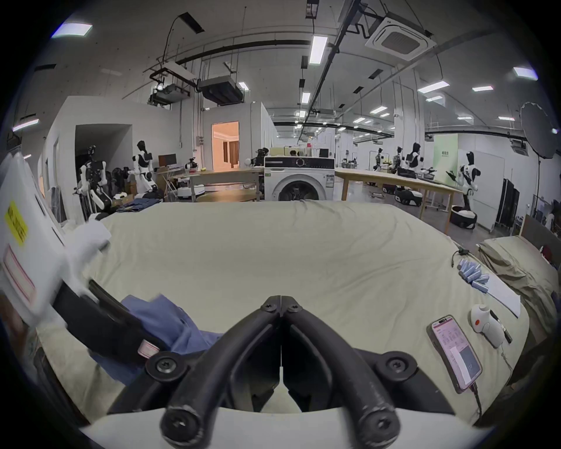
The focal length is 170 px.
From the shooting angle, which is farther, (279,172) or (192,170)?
(192,170)

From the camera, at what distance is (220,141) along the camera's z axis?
242.61 inches

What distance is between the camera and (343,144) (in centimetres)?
671.3

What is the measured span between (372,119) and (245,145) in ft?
19.846

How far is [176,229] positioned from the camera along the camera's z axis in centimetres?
58.1

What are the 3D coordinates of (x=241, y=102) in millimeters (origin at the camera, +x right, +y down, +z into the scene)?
(-1505, -4698, 5150)

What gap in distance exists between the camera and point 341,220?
0.667 meters

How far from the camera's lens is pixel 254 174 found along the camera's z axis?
1501 millimetres

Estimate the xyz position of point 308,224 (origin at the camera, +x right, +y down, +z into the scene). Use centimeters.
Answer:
(10.7, -0.2, 62.9)

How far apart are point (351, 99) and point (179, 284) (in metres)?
9.679

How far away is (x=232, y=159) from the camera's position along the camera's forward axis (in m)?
6.464

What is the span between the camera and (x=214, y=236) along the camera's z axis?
535mm

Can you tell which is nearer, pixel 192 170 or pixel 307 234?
pixel 307 234

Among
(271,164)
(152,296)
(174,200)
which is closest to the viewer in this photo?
(152,296)

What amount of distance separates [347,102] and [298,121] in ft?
9.437

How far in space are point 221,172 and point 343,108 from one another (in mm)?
8435

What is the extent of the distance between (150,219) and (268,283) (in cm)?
74.2

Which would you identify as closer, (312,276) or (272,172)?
(312,276)

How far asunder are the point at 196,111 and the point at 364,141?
7218 mm

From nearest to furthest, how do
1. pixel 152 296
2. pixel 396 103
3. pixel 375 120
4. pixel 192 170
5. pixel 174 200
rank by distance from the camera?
pixel 152 296, pixel 192 170, pixel 174 200, pixel 396 103, pixel 375 120

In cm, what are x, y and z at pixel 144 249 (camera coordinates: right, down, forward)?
(-44.6, 8.3, 42.4)

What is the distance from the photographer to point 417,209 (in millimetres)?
3027

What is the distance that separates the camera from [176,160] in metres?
4.736
